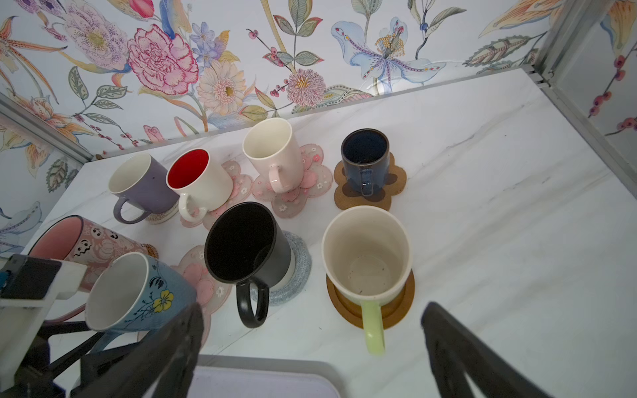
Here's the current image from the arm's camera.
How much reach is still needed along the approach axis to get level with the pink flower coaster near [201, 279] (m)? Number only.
0.200

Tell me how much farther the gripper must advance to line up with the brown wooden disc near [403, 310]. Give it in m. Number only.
0.108

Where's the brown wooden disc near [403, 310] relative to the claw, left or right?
right

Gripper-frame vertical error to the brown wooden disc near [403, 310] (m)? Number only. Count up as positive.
-0.149

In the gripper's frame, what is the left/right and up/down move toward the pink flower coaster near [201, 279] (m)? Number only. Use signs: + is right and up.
(-0.172, -0.198)

